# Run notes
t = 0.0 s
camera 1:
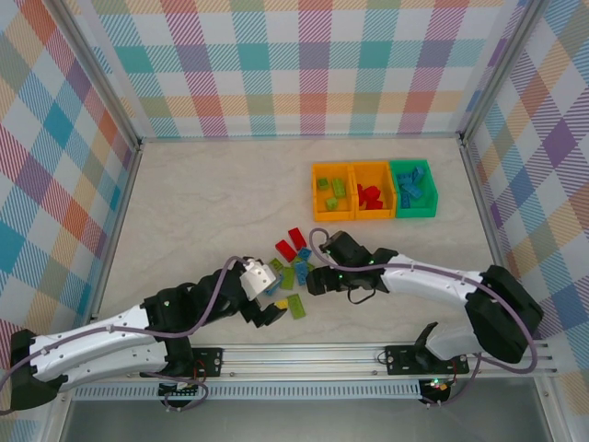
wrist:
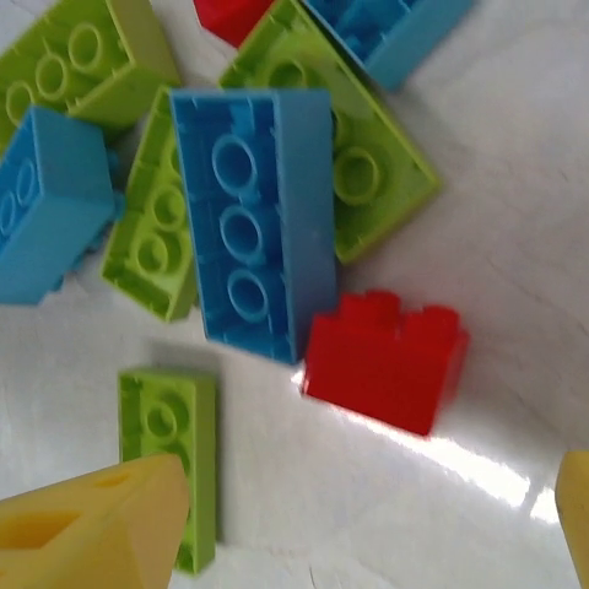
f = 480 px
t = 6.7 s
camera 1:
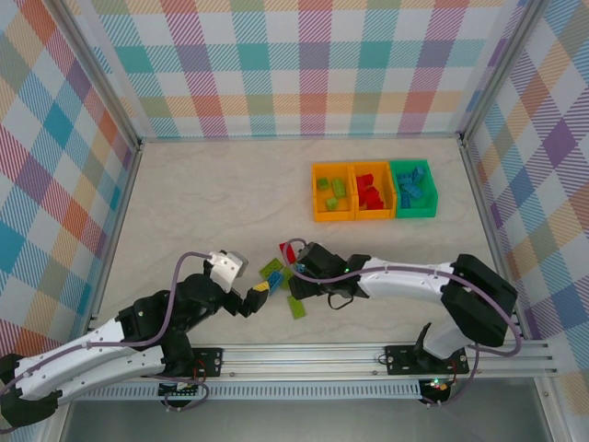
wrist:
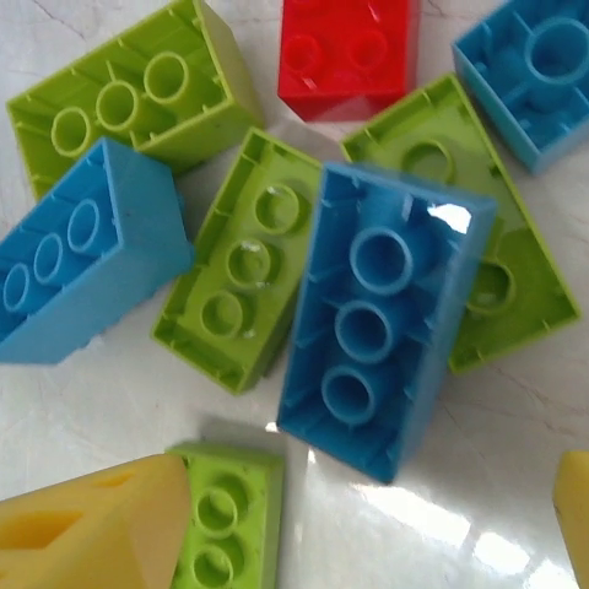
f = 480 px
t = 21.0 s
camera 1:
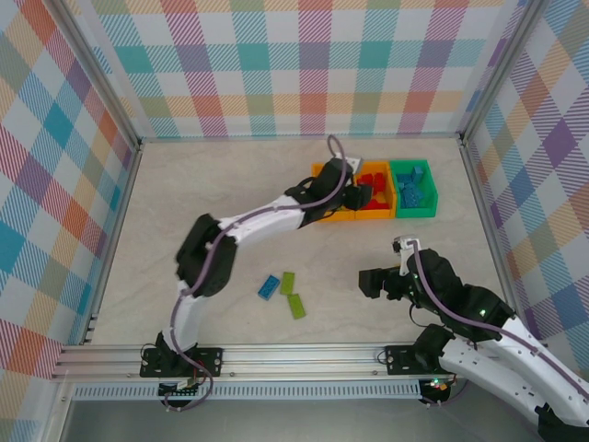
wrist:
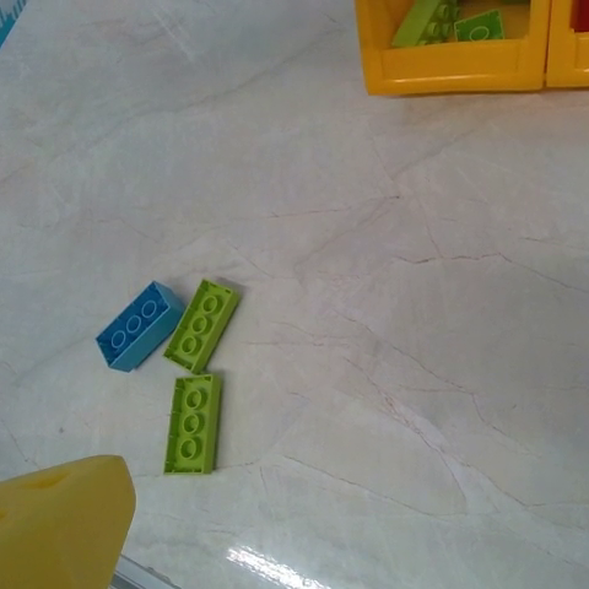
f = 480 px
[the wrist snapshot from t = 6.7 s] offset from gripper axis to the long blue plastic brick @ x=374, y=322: right by 0.1 centimetres, up by 2.0 centimetres
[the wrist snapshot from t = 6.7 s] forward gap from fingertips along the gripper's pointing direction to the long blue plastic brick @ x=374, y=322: 2.5 centimetres
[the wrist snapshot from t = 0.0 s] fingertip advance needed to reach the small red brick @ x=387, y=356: 2.1 centimetres
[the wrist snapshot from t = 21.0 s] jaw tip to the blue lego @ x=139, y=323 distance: 31.4 centimetres
